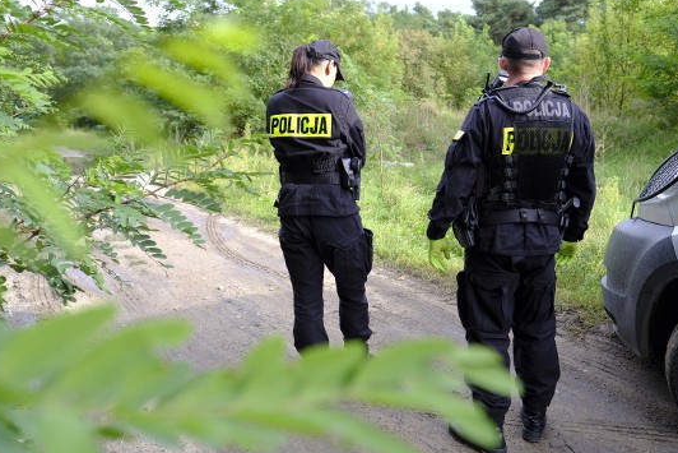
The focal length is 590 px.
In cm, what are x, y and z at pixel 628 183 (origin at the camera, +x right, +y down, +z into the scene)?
(423, -63, 846)

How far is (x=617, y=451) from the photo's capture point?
2.72m

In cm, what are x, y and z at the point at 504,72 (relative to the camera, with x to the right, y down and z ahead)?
(78, -73, 276)

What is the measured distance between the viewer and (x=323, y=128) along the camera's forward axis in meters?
3.09

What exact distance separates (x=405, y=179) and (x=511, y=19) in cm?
2996

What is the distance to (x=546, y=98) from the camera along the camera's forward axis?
2.59 meters

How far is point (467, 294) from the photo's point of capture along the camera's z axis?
2782mm

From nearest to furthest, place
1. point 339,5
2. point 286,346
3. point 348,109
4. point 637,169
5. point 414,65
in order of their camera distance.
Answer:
point 286,346
point 348,109
point 637,169
point 339,5
point 414,65

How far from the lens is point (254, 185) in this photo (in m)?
1.55

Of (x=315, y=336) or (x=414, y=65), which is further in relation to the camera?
(x=414, y=65)

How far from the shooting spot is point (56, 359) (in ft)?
1.02

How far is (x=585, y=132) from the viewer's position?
8.97 feet

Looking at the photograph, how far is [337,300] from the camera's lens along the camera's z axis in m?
4.76

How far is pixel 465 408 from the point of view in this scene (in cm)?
37

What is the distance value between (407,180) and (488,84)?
23.1 ft

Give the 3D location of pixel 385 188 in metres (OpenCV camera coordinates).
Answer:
(0.71, -0.58, 8.90)

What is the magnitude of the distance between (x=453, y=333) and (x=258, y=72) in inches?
136

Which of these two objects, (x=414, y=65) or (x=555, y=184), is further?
(x=414, y=65)

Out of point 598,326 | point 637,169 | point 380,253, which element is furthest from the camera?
point 637,169

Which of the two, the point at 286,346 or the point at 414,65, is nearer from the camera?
the point at 286,346

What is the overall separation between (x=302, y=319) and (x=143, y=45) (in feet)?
8.31

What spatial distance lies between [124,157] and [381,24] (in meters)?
21.7

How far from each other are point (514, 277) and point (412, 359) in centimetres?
248
